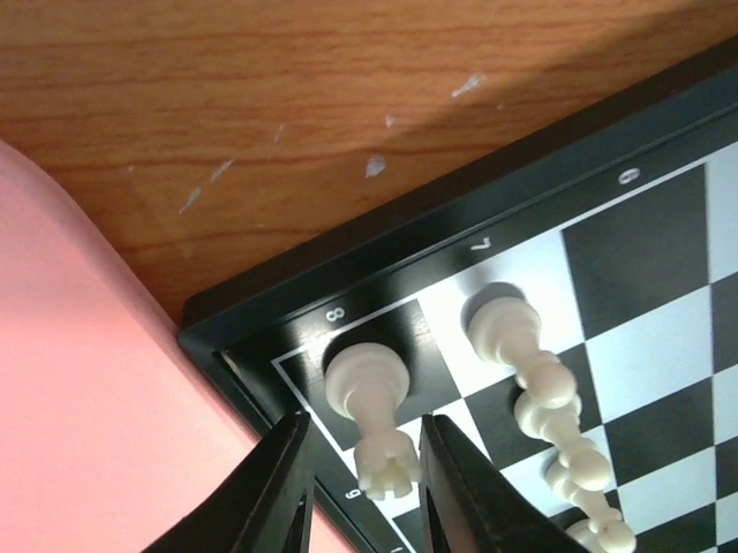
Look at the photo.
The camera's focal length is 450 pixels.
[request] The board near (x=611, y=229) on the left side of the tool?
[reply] No
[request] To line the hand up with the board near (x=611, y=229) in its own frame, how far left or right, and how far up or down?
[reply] Right 0.050 m, then up 0.042 m
